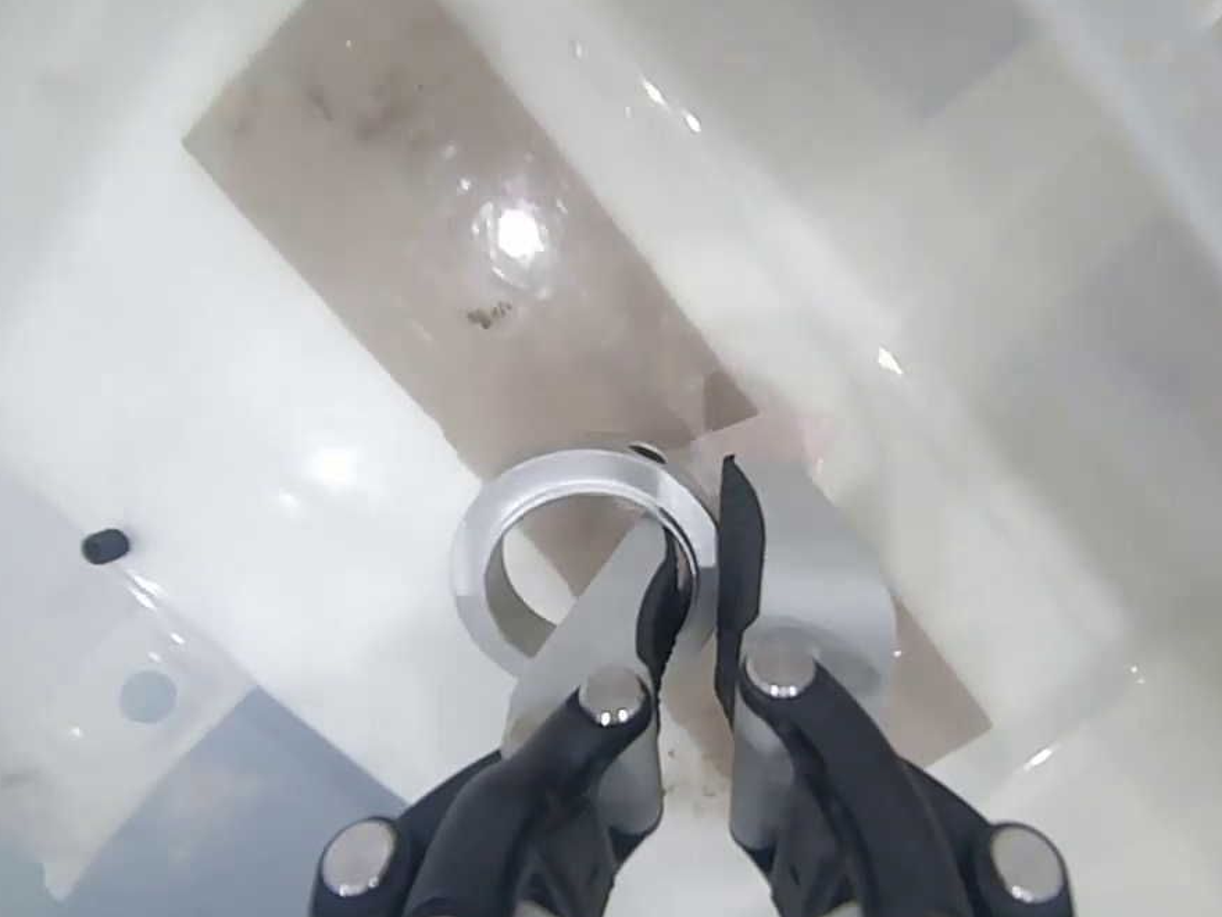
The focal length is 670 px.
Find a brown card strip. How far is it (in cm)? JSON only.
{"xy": [371, 141], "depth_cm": 12.9}
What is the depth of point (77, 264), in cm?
13.6
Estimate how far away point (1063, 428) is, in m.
0.142
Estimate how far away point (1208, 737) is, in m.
0.164
